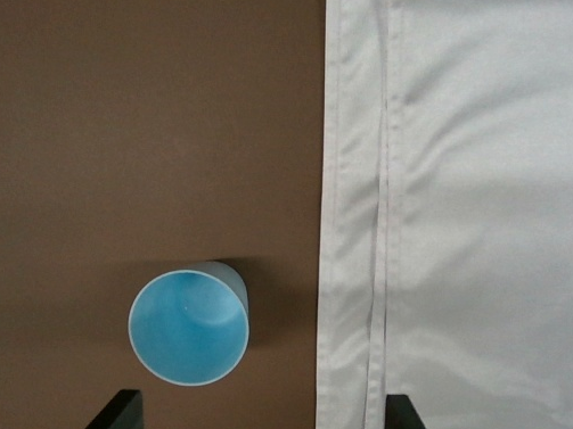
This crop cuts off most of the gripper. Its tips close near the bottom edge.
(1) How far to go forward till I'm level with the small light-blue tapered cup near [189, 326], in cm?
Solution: approx. 18.7 cm
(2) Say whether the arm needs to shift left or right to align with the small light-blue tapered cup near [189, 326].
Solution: left
